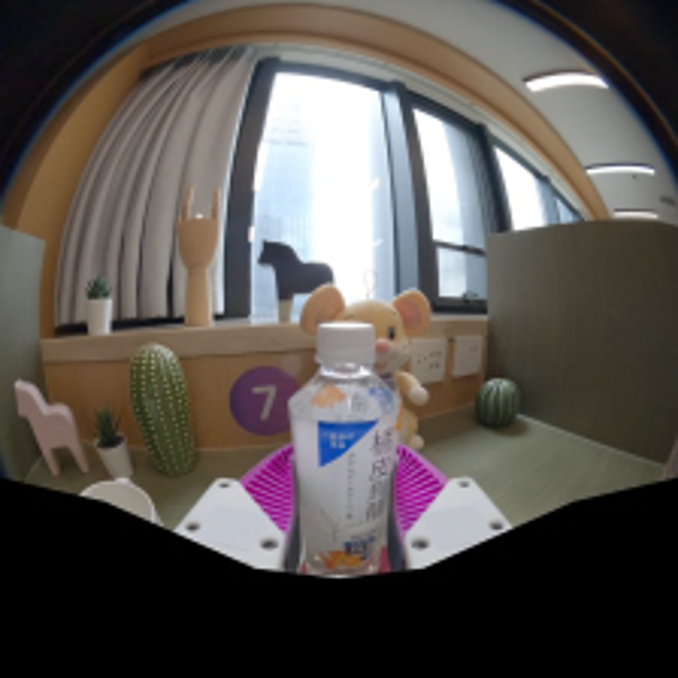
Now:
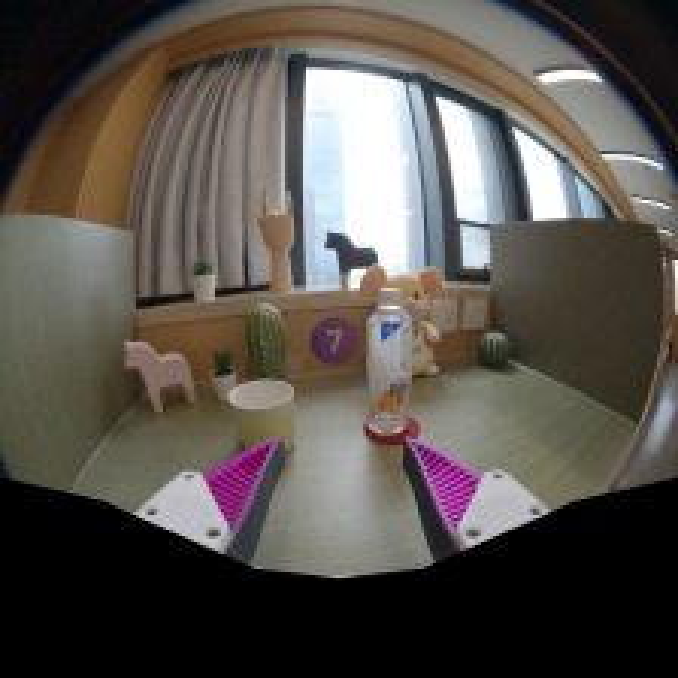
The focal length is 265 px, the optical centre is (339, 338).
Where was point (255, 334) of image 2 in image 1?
[137, 392]
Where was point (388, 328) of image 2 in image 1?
[336, 435]
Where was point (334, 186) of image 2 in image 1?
[291, 199]
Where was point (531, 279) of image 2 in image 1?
[546, 305]
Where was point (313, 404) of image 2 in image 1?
hidden
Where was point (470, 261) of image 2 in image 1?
[447, 290]
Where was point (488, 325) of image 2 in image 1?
[485, 368]
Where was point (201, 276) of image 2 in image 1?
[95, 300]
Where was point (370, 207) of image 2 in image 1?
[332, 225]
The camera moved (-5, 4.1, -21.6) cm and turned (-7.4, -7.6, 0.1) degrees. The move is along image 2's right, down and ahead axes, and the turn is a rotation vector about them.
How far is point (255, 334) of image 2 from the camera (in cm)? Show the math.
Same point in image 1: (137, 392)
Lens distortion: too large to triangulate
Estimated depth ≈ 50.9 cm
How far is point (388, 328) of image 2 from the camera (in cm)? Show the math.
Same point in image 1: (336, 435)
Lens distortion: small
Without the rotation = (336, 435) rotated by (7.4, 7.6, -0.1) degrees = (371, 398)
Disparity in y = 398 − 328 = 70 px
Pixels from centre = 398 − 338 = 60 px
Depth = (focal length × move down − pixels from centre × move ahead) ÷ disparity = (265 × 4.1 − 60 × (-21.6)) ÷ 70 = (1086.5 − (-1296)) ÷ 70 = 2382.5 ÷ 70 = 34.0 cm
